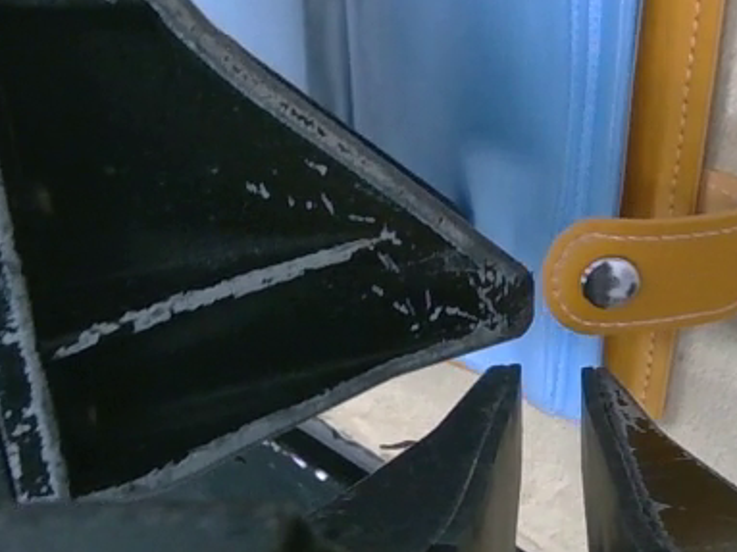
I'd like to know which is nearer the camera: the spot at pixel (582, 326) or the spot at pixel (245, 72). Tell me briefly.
The spot at pixel (245, 72), I think.
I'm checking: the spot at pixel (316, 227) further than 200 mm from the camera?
no
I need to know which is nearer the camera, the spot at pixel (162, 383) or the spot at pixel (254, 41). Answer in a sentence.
I'd say the spot at pixel (162, 383).
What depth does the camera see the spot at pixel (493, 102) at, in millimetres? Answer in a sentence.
It's about 159 mm away.
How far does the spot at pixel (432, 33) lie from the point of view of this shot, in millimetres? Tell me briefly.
166 mm from the camera.
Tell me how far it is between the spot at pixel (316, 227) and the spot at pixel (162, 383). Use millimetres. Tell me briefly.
Around 30 mm, point to point.
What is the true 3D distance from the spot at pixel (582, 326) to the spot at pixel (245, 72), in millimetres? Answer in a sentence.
That's roughly 65 mm.
